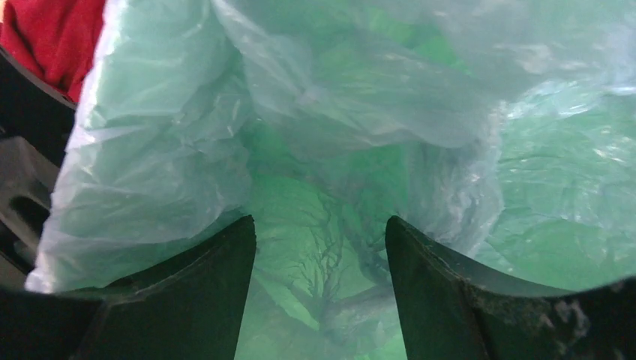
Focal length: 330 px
**What's the depth to the spot at [150, 154]?**
11.7 cm

**What's the depth of the spot at [373, 89] in this frame?**
14.8 cm

**What is the depth value of the spot at [273, 162]?**
15.8 cm

